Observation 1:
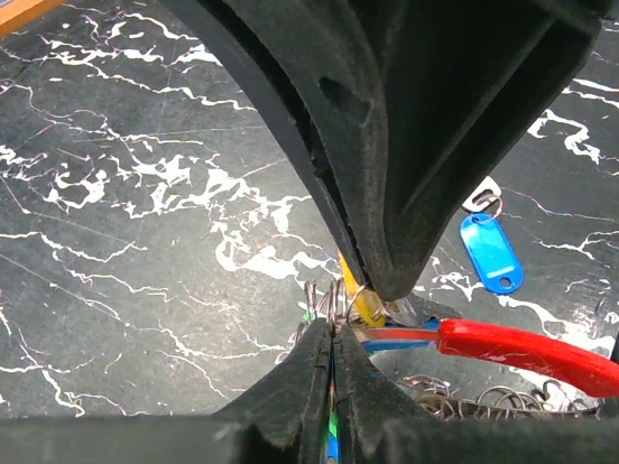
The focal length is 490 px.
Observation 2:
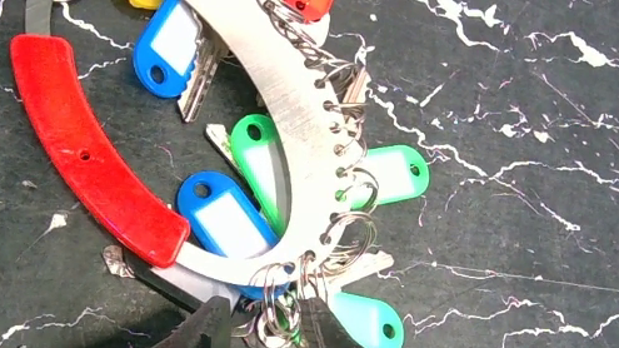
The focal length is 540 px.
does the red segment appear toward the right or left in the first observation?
right

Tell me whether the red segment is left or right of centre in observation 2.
left

